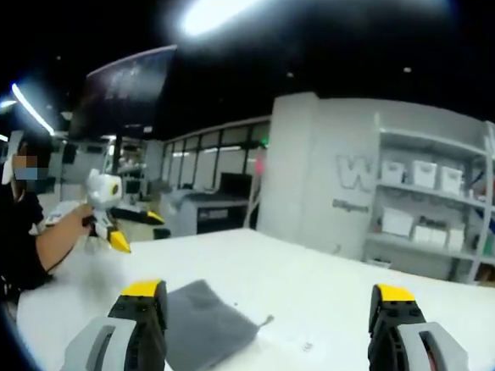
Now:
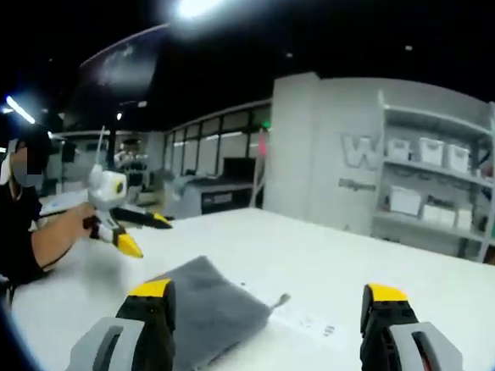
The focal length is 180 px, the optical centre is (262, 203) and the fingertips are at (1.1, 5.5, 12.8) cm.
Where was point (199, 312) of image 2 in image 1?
[200, 326]
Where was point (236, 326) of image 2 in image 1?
[230, 339]
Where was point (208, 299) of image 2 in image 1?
[207, 317]
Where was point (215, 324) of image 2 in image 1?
[213, 336]
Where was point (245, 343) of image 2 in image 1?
[236, 353]
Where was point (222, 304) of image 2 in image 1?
[218, 321]
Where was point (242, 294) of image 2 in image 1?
[235, 313]
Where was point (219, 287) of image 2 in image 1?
[216, 307]
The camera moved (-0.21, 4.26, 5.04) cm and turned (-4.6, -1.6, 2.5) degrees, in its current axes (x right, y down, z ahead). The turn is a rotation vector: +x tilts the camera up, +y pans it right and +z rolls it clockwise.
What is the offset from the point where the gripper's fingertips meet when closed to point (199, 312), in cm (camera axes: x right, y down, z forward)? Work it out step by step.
In image 1: (200, 326)
Lens distortion: too large to triangulate
Estimated depth ≈ 21.0 cm
Right of the camera ≈ -8.9 cm
Down from the camera ≈ 15.3 cm
Offset = (right, down, depth) - fingertips = (-8.9, 15.3, 21.0) - (1.1, 5.5, 12.8) = (-10.0, 9.8, 8.2) cm
If I closed now, would that point be between the fingertips? no
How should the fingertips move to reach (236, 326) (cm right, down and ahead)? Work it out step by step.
In image 1: (230, 339)
Lens distortion: too large to triangulate
Estimated depth ≈ 18.8 cm
Right of the camera ≈ -3.2 cm
Down from the camera ≈ 15.6 cm
Offset = (right, down, depth) - fingertips = (-3.2, 15.6, 18.8) - (1.1, 5.5, 12.8) = (-4.3, 10.1, 6.0) cm
If I closed now, would that point be between the fingertips? no
